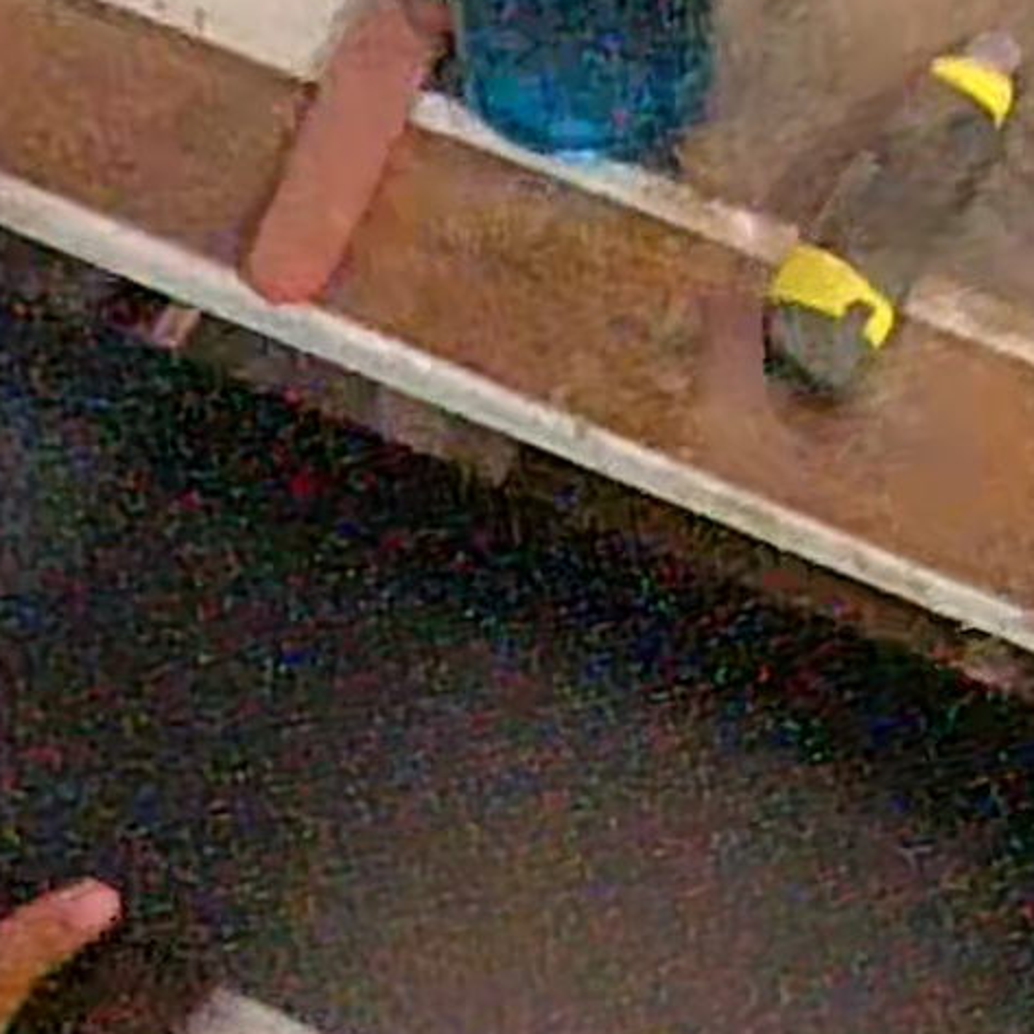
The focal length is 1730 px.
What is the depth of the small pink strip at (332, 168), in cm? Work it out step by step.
Edges: (412, 0), (271, 303)
Actual size parallel to the image plane ~ 11.3 cm
Size in pixels = sqrt((412 - 271)**2 + (303 - 0)**2) = 334 px
Depth = focal length * actual size / size in pixels = 1730 * 11.3 / 334 = 58.5 cm
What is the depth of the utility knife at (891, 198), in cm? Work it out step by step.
Edges: (998, 36), (792, 387)
Actual size parallel to the image plane ~ 13.2 cm
Size in pixels = sqrt((998 - 792)**2 + (387 - 36)**2) = 407 px
Depth = focal length * actual size / size in pixels = 1730 * 13.2 / 407 = 56.1 cm
